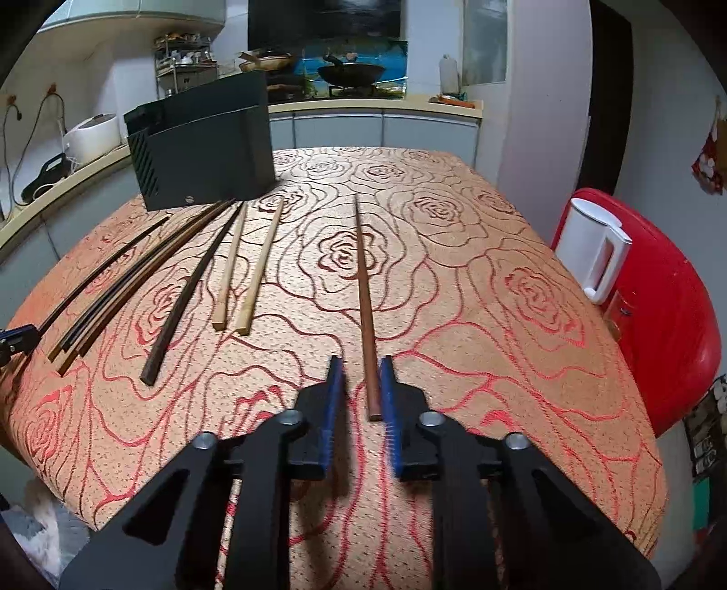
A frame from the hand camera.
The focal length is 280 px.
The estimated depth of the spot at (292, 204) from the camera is 28.8 centimeters.
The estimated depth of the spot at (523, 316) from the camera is 15.9 centimeters.
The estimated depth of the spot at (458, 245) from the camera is 22.3 centimeters.
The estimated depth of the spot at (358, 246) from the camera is 21.8 centimeters.
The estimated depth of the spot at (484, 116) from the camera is 82.6 centimeters.
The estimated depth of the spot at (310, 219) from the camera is 25.7 centimeters.
